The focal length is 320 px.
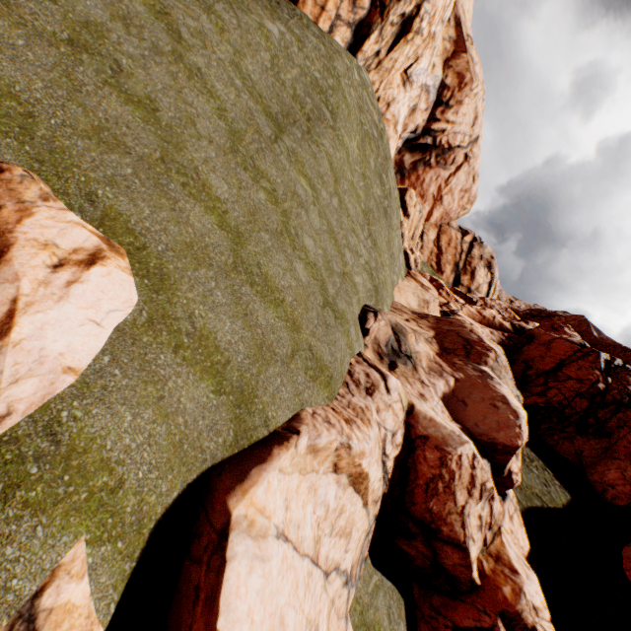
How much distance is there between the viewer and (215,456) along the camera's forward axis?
21.2 feet

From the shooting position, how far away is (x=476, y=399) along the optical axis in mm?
15555

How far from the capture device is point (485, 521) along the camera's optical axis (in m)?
13.2

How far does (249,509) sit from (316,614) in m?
3.90

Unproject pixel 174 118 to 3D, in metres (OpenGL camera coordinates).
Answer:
(-3.89, 5.41, -8.68)

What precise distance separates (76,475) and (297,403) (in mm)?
5343

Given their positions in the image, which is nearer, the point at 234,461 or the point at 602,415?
the point at 234,461

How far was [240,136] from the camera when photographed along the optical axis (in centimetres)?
1097

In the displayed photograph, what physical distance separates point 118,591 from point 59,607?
2.92 feet

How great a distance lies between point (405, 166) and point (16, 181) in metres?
51.7

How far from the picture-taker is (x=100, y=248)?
5.57m

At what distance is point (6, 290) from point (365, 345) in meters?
12.8

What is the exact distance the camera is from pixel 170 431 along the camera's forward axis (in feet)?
18.9

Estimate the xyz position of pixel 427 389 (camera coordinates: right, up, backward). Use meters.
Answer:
(5.35, -3.56, -15.09)

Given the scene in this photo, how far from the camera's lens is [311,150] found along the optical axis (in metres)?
14.7

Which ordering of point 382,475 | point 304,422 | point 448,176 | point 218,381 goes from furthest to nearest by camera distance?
point 448,176
point 382,475
point 304,422
point 218,381

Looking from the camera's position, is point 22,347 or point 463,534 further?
point 463,534

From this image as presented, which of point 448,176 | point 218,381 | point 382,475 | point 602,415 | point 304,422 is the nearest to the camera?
point 218,381

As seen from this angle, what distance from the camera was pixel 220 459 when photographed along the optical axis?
6.51 metres

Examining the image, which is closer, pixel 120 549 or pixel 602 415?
pixel 120 549

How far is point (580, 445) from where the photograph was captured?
2886 centimetres

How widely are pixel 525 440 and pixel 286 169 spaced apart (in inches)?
612

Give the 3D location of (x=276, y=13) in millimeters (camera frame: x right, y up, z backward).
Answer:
(-2023, 15699, -16391)
